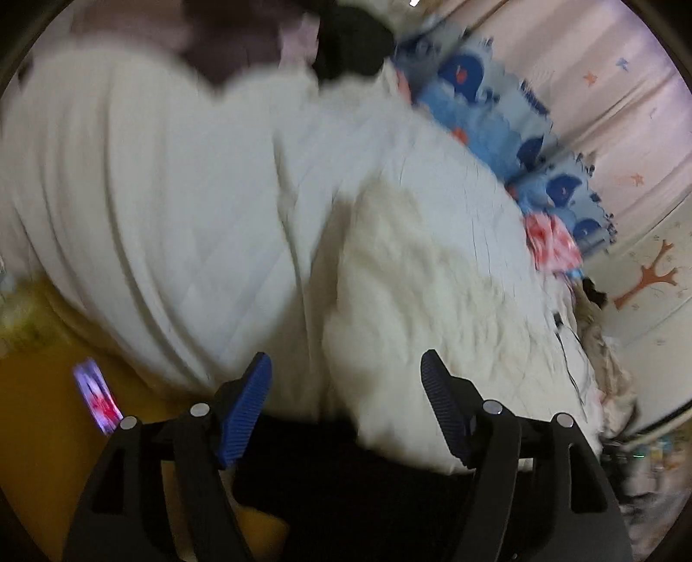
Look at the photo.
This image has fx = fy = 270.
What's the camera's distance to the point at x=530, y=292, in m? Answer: about 0.692 meters
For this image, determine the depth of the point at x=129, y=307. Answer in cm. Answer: about 16.5 centimeters
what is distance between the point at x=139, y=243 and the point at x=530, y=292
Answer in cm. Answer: about 90.6 centimeters
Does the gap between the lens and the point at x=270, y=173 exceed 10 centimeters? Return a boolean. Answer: true
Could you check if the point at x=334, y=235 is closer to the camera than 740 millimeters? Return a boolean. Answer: true
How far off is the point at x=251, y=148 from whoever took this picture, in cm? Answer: about 27.2 centimeters
